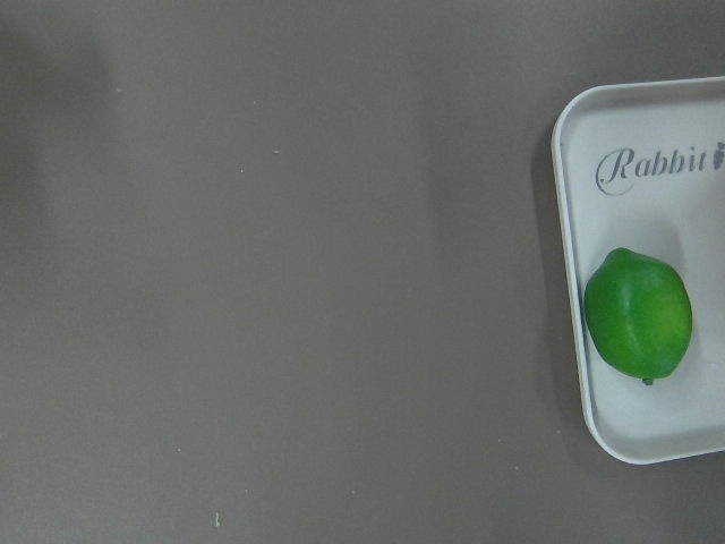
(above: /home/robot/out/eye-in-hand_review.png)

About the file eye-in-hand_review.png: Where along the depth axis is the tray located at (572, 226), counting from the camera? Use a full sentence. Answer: The tray located at (572, 226) has a depth from the camera of 31.3 centimeters.
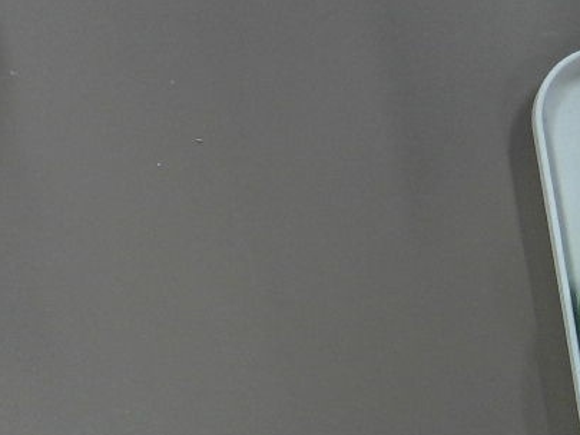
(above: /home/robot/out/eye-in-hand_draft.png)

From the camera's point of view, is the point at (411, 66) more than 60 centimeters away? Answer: no
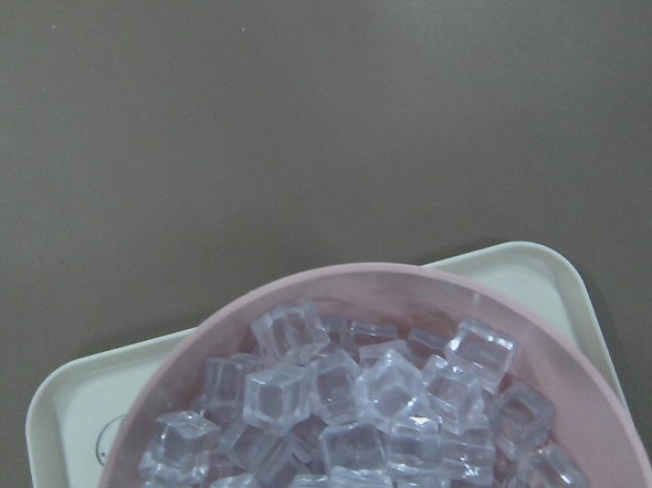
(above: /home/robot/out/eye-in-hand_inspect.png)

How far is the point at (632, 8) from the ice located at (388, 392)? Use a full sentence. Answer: The actual distance between the point at (632, 8) and the ice located at (388, 392) is close to 28.1 centimeters.
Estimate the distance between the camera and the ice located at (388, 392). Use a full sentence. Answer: From the viewpoint of this photo, the ice located at (388, 392) is 21.8 centimeters away.
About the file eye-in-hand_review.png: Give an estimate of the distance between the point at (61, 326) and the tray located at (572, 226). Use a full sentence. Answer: In the real scene, the point at (61, 326) and the tray located at (572, 226) are separated by 29.4 centimeters, point to point.
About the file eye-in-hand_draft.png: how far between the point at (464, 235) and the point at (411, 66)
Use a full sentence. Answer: Taking depth into account, the point at (464, 235) and the point at (411, 66) are 8.6 centimeters apart.
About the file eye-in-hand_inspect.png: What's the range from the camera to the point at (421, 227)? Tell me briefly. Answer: The point at (421, 227) sits 29.8 centimeters from the camera.
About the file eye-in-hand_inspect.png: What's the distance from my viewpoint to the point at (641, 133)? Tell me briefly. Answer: The point at (641, 133) is at a depth of 29.9 centimeters.
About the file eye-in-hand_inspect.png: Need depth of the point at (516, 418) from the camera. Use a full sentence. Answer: The distance from the camera to the point at (516, 418) is 22.2 centimeters.
